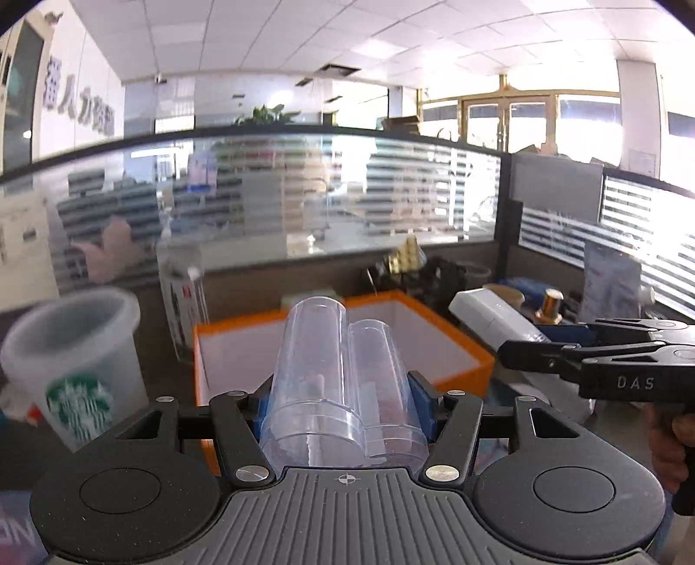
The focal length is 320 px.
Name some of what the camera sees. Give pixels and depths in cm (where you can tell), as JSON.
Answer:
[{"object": "glass partition", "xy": [304, 196]}, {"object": "clear plastic double-tube container", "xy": [337, 383]}, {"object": "remote", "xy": [495, 320], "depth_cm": 20.3}, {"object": "brass spool", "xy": [551, 307], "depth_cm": 42.4}]

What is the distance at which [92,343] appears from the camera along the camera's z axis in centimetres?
19.4

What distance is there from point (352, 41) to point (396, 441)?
165.33 inches

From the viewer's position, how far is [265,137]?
425mm

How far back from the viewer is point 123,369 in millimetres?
234

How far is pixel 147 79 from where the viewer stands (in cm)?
312.8

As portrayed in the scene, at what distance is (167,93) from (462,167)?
4848mm

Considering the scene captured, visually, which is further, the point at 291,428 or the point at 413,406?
the point at 413,406

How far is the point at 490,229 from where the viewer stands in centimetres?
70.4

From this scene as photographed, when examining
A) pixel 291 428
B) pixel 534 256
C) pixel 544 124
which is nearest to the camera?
pixel 291 428

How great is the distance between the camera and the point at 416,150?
544mm

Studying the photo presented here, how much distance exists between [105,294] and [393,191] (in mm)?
480

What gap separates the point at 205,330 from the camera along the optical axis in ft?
1.192

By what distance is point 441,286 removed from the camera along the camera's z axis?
1.786ft

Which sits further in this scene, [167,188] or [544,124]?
[544,124]

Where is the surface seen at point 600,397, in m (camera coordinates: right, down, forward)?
(0.124, 0.048, 0.119)

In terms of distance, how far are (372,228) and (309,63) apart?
4537 mm

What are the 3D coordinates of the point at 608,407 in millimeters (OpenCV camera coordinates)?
(389, 160, 350)
